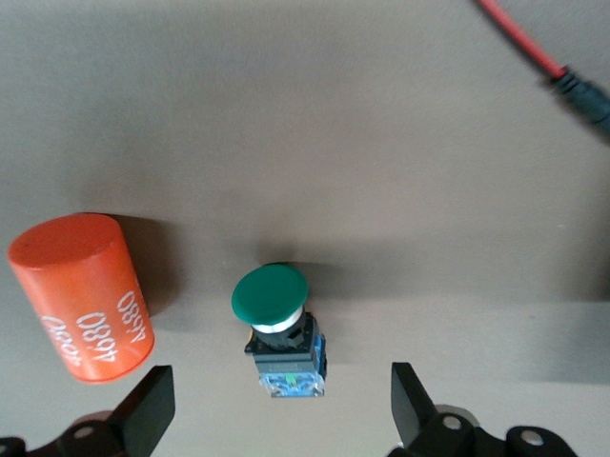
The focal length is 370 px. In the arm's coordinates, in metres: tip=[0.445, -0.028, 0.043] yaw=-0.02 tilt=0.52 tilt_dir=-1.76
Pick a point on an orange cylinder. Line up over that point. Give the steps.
Orange cylinder: at (71, 262)
Where the gripper would land: (292, 326)
Gap right in the image ~ -0.095 m
Gap up in the image ~ 0.043 m
Image right, in the arm's axes = (cos(yaw), sin(yaw)) = (cos(-0.02), sin(-0.02)) = (1.000, -0.020)
Image up, in the arm's axes = (-sin(yaw), cos(yaw)) = (0.020, 1.000)
Move = gap right * image right + gap up * image up = -0.095 * (1.000, -0.020) + 0.043 * (0.020, 1.000) = (-0.094, 0.045) m
New position = tip + move = (0.445, -0.028) + (-0.094, 0.045) = (0.351, 0.017) m
Length of the move = sqrt((-0.094)**2 + 0.045**2) = 0.104 m
Lined up before moving (within 0.02 m)? 0.104 >= 0.02, so no
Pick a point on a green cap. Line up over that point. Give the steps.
Green cap: at (270, 294)
Where the gripper would land: (292, 326)
Gap right in the image ~ -0.010 m
Gap up in the image ~ 0.015 m
Image right, in the arm's axes = (cos(yaw), sin(yaw)) = (cos(-0.02), sin(-0.02)) = (1.000, -0.020)
Image up, in the arm's axes = (-sin(yaw), cos(yaw)) = (0.020, 1.000)
Move = gap right * image right + gap up * image up = -0.010 * (1.000, -0.020) + 0.015 * (0.020, 1.000) = (-0.010, 0.015) m
New position = tip + move = (0.445, -0.028) + (-0.010, 0.015) = (0.435, -0.013) m
Length of the move = sqrt((-0.010)**2 + 0.015**2) = 0.018 m
Lined up before moving (within 0.02 m)? 0.018 < 0.02, so yes
